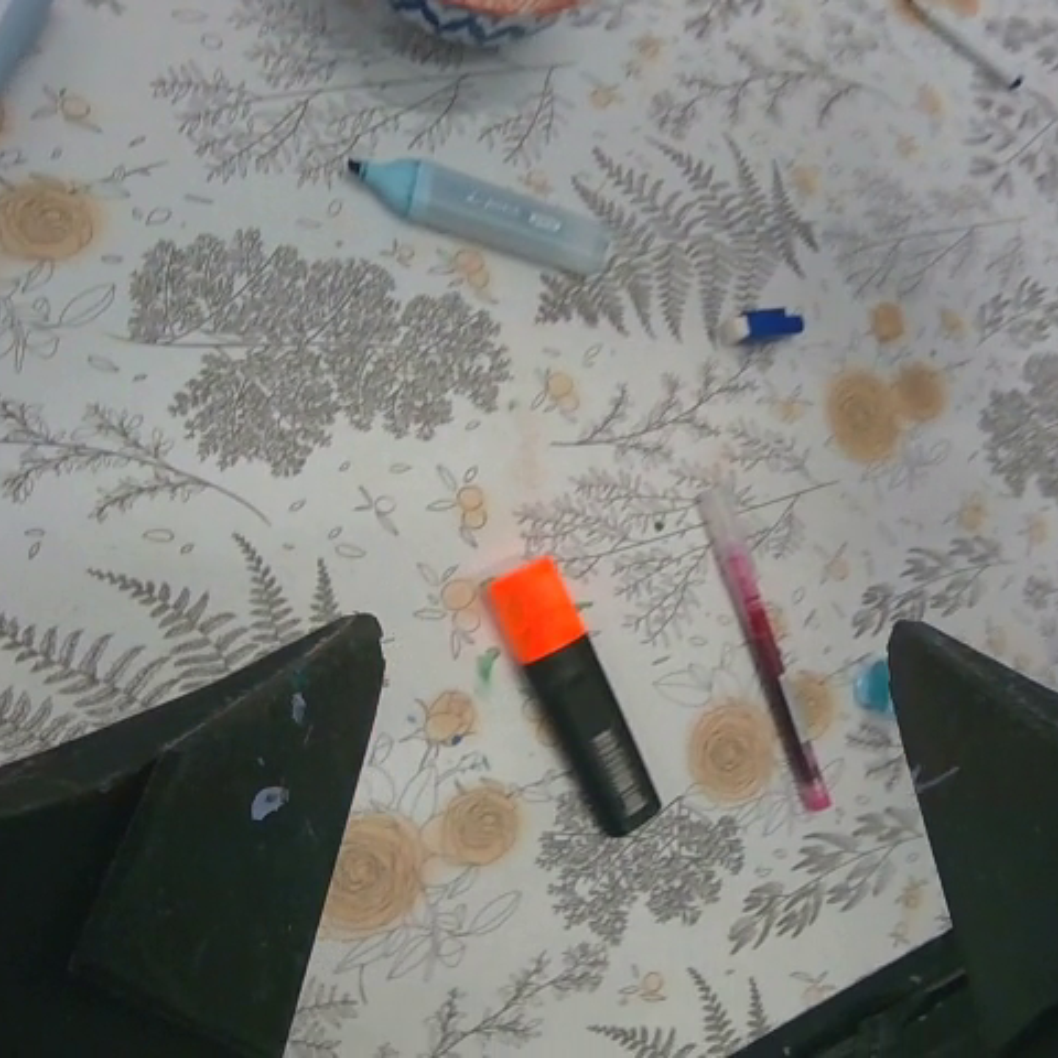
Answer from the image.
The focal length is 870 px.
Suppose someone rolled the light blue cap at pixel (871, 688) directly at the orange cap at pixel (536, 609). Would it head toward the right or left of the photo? Left.
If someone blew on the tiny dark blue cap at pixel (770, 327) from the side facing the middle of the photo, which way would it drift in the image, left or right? Right.
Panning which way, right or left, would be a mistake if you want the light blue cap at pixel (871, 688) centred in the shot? Left.
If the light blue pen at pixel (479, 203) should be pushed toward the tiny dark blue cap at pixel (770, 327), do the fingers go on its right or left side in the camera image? Left.
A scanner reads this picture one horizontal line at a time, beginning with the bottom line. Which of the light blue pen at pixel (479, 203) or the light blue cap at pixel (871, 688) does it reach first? The light blue cap.
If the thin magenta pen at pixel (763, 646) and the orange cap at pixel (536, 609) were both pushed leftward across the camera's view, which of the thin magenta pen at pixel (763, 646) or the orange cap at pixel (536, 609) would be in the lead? The orange cap.
